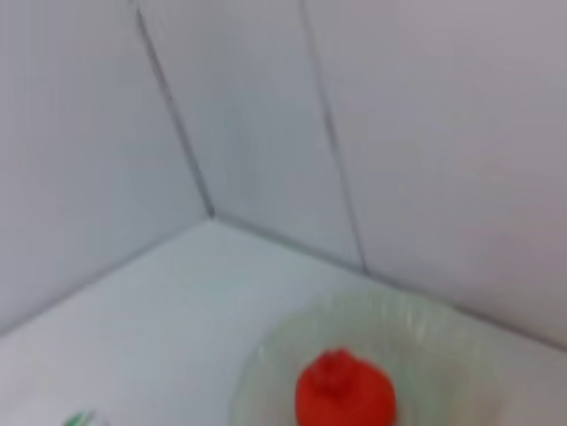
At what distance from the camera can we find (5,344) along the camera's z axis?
0.769 meters

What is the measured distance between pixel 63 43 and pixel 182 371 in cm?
50.5

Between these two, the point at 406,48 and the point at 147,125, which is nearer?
the point at 406,48

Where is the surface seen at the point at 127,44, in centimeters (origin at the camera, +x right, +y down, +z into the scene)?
(-25.1, -26.2, 83.6)

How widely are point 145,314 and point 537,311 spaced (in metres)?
0.488

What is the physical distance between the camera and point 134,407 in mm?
575

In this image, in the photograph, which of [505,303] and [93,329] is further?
[93,329]

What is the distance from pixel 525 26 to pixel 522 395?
0.292 meters

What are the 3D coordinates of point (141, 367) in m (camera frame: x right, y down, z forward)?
(-0.173, 0.179, 0.631)

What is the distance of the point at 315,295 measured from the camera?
65.5cm

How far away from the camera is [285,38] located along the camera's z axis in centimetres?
58.2

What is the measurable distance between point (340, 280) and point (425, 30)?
0.331m

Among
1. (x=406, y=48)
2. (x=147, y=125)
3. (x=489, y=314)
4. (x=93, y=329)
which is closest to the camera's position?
(x=406, y=48)

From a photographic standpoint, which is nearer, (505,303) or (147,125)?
(505,303)

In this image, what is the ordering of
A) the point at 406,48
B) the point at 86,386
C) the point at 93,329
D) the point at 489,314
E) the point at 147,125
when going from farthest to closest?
the point at 147,125 → the point at 93,329 → the point at 86,386 → the point at 489,314 → the point at 406,48

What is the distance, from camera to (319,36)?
539 millimetres

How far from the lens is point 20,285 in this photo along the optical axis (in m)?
0.830

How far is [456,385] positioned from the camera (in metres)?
0.476

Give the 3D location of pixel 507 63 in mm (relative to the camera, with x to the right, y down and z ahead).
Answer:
(159, -110, 396)

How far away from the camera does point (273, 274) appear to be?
0.726m

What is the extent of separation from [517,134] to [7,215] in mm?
705

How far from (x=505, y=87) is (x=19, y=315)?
766 millimetres

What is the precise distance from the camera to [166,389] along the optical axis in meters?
0.586
